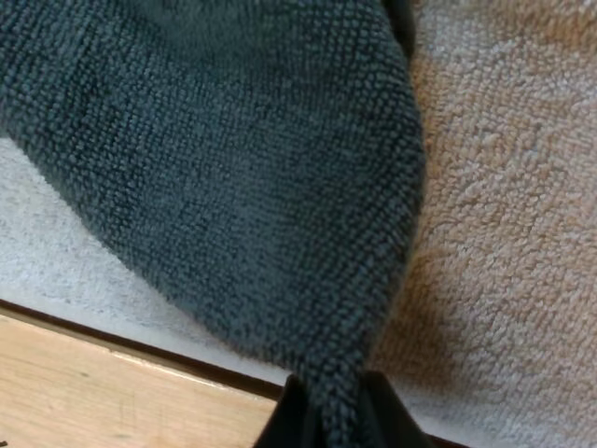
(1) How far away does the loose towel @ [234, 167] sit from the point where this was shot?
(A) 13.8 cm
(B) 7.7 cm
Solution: A
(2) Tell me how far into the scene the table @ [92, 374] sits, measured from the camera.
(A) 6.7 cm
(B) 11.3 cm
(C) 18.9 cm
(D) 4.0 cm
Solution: C
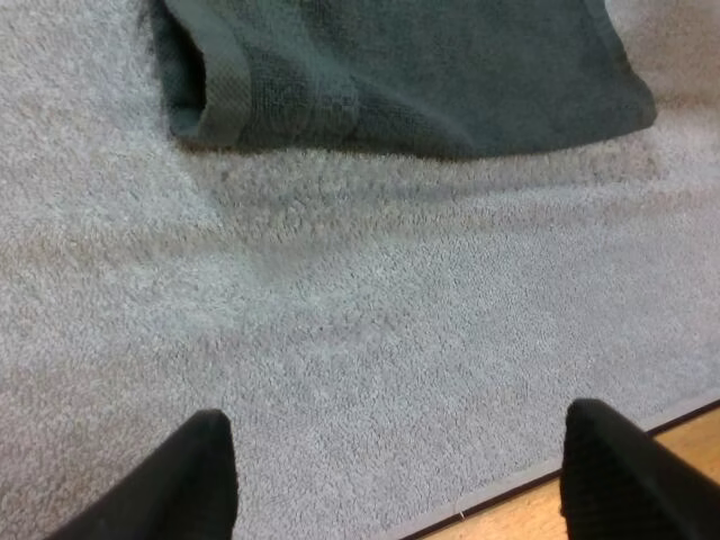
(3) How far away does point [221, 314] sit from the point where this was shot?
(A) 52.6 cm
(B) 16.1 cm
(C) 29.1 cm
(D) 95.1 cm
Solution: C
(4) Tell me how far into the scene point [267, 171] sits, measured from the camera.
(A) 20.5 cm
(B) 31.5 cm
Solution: B
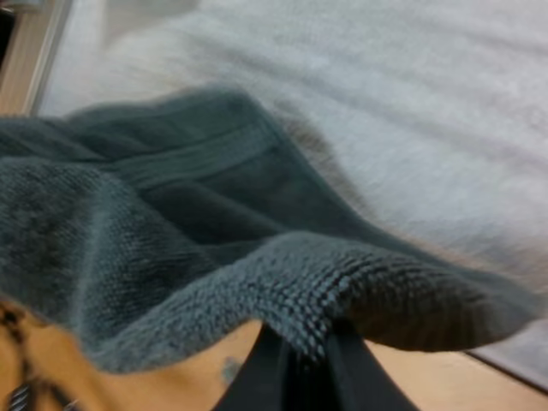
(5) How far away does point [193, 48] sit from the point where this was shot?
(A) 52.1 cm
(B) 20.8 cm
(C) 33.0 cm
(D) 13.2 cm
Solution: A
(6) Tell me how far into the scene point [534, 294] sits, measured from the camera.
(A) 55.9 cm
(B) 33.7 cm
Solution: B
